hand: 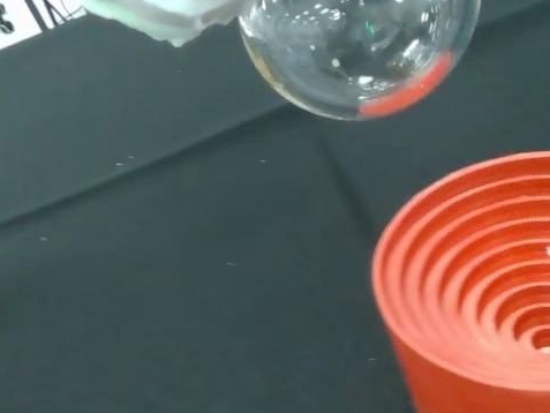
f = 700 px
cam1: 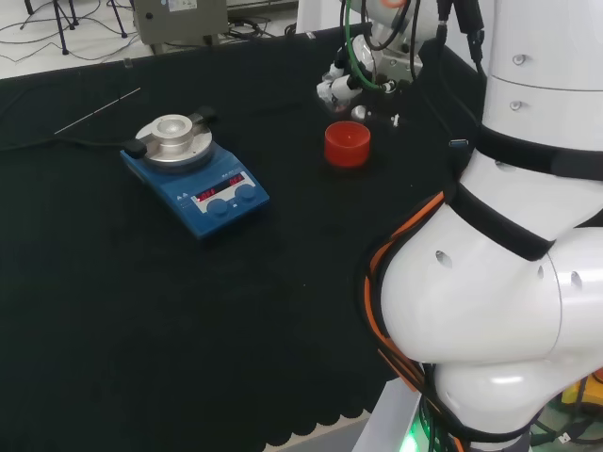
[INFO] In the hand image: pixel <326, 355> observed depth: 26.9 centimetres.
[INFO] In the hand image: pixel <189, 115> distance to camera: 46.4 centimetres.
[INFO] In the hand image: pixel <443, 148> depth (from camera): 34.9 centimetres.
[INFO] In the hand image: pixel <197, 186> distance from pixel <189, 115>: 8.8 centimetres.
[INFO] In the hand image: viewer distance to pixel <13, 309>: 35.5 centimetres.
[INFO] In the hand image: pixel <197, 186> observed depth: 39.2 centimetres.
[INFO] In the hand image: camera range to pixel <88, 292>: 34.6 centimetres.
